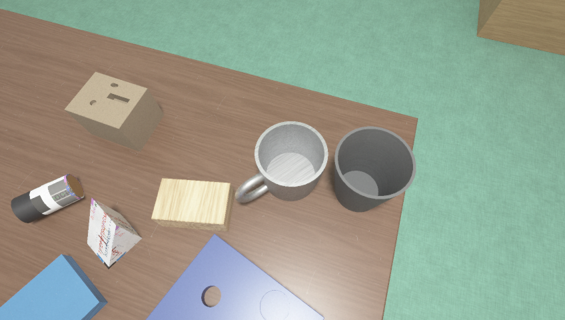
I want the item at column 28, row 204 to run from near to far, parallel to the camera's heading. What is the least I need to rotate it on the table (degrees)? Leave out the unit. 62
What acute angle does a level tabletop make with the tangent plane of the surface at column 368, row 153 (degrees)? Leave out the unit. 82
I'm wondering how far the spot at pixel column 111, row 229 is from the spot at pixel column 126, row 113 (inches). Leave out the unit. 5.3
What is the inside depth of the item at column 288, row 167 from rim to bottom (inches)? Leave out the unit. 2.3
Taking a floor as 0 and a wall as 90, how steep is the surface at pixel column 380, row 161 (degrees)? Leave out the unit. 82
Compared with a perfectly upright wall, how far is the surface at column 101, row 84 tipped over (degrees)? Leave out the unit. 90
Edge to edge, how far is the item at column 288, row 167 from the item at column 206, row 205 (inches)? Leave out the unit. 0.3
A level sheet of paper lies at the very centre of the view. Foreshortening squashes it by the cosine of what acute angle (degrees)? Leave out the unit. 26
